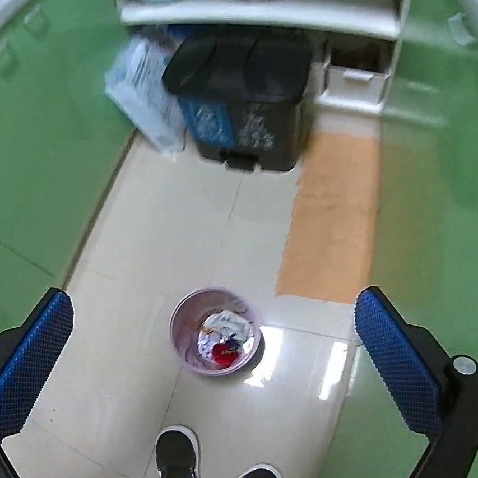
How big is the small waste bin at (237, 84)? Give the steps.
True span ~ 37.7 cm
Edges: (165, 87), (302, 105)
Apparent span = sqrt((302 - 165)**2 + (105 - 87)**2) = 138 px
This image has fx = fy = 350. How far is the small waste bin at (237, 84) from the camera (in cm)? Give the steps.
Distance = focal length * true span / apparent span = 350 * 37.7 / 138 = 95.6 cm
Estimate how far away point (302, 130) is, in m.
1.225
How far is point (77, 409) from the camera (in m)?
0.858
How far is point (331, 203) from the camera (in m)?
1.063
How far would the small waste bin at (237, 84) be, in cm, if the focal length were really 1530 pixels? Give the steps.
Distance = focal length * true span / apparent span = 1530 * 37.7 / 138 = 418.0 cm
